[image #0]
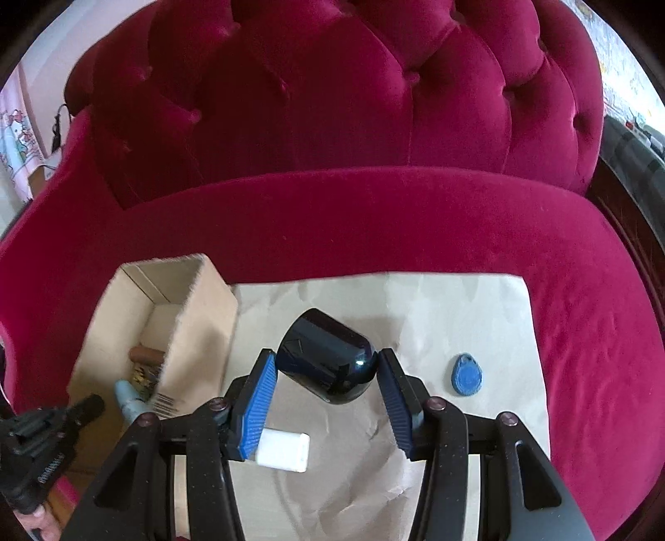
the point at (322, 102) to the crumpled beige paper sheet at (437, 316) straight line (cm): 32
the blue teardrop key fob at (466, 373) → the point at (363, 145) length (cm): 34
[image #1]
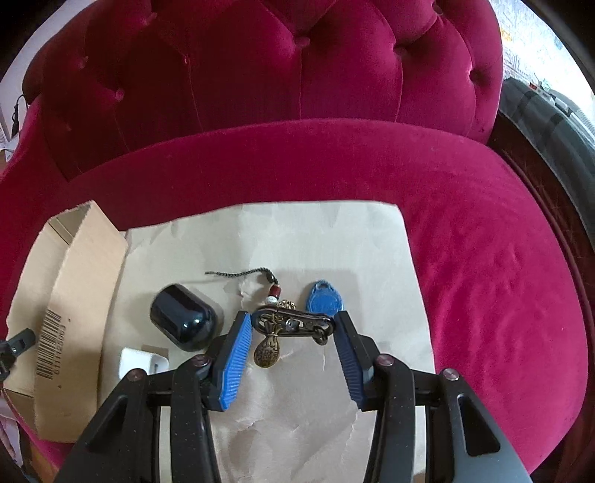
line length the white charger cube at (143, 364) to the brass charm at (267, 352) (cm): 9
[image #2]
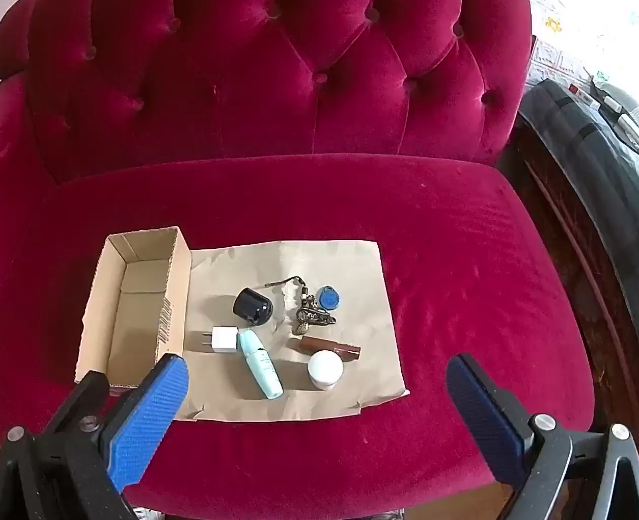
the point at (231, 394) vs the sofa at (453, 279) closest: point at (231, 394)
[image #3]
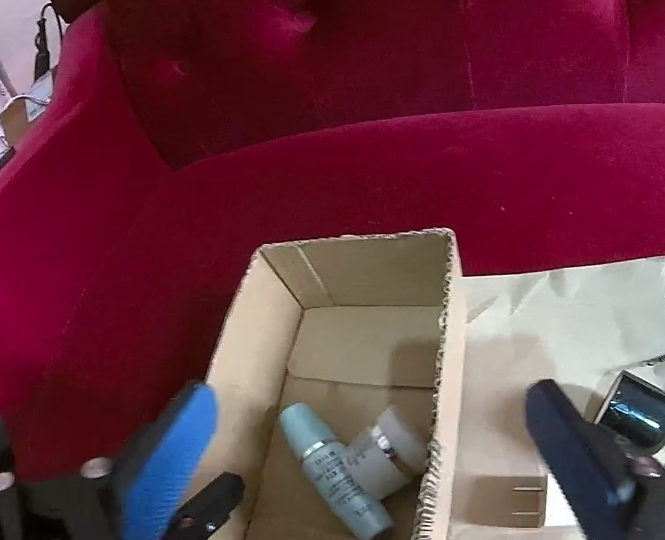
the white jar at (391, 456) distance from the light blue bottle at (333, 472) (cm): 3
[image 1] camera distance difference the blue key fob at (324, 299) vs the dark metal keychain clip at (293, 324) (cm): 4
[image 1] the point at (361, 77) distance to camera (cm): 28
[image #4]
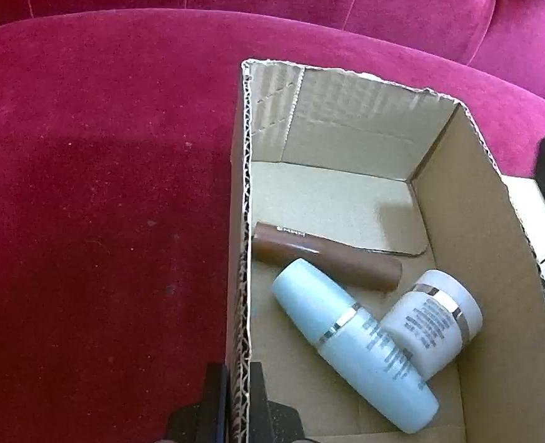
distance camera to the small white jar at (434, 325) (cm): 14
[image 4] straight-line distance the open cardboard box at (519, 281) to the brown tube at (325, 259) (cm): 9
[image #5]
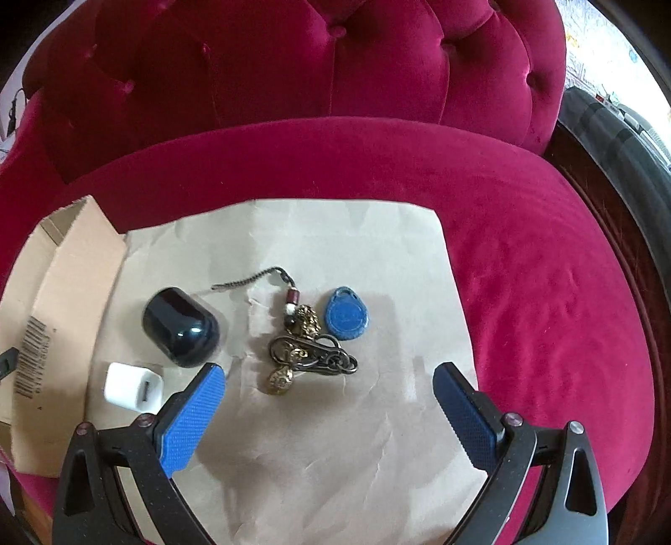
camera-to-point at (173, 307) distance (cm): 12
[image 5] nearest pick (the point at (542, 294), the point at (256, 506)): point at (256, 506)
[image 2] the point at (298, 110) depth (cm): 53
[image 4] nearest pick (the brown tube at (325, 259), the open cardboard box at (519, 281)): open cardboard box
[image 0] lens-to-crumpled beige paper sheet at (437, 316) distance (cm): 19
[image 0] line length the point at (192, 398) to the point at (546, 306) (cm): 32
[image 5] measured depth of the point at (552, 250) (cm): 19
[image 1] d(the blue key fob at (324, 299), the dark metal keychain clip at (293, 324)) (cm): 5
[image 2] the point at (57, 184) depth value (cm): 54
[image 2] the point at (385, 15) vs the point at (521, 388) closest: point at (521, 388)
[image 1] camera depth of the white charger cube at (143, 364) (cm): 12
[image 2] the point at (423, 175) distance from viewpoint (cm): 56
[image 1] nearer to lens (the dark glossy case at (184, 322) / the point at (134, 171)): dark glossy case at (184, 322)
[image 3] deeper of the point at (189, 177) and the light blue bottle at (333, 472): point at (189, 177)
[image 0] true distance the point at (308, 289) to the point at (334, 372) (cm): 12
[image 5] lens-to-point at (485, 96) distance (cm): 27
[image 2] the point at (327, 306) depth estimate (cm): 40
